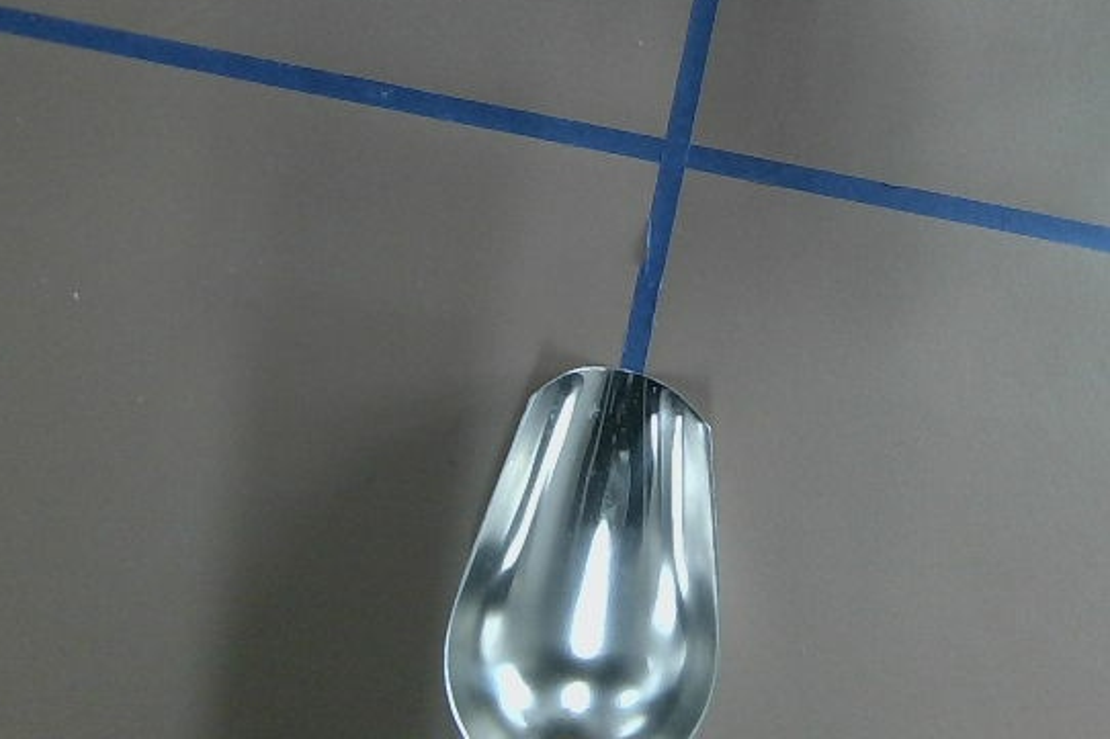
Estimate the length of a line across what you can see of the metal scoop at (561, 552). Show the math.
Actual size ≈ 9.0 cm
Opposite edges: (474, 552), (713, 552)
Apparent size = 713 - 474 = 239 px
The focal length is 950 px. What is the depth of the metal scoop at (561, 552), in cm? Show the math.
Depth = focal length · actual size / apparent size = 950 · 9.0 / 239 = 35.8 cm
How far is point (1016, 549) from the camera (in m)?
0.38
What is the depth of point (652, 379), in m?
0.37
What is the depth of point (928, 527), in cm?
38.0
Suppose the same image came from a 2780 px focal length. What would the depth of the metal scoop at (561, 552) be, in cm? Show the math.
Depth = focal length · actual size / apparent size = 2780 · 9.0 / 239 = 104.7 cm
